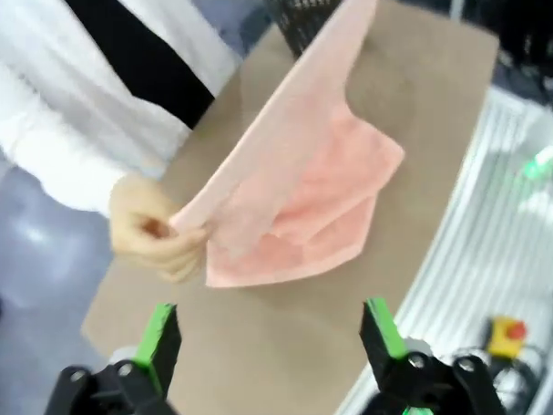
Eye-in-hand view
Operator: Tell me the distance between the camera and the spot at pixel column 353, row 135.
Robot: 62.4 cm
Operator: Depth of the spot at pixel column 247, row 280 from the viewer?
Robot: 62.2 cm
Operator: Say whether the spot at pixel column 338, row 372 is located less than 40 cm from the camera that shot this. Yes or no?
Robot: no
